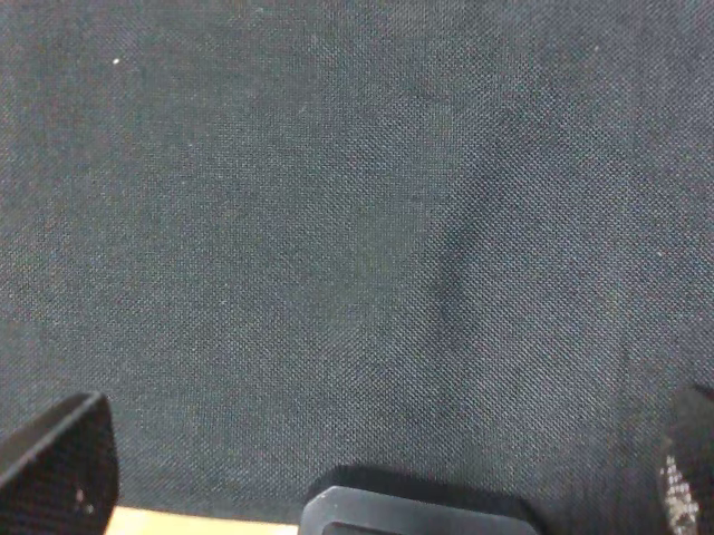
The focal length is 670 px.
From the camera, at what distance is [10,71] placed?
32.5 cm

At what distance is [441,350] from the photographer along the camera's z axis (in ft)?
1.023

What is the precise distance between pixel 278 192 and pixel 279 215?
0.43 inches

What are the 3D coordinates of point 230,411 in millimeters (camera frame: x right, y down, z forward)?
(-63, 66, 321)

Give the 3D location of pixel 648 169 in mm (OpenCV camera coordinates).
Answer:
(127, -45, 303)

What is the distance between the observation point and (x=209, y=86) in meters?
0.320

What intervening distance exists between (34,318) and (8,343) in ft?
0.059

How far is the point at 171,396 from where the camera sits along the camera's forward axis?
12.72 inches

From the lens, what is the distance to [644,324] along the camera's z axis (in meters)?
0.304

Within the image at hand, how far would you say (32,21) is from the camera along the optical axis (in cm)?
32.4

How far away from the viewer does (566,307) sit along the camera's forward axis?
0.306 m

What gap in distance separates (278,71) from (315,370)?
141 millimetres

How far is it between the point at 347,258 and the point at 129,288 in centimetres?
10.5

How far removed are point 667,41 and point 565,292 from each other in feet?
0.398

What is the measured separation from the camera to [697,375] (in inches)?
11.87

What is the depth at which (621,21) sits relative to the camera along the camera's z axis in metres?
0.306

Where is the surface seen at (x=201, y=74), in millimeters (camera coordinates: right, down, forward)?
(-76, -93, 320)

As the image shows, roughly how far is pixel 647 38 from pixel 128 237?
0.256m
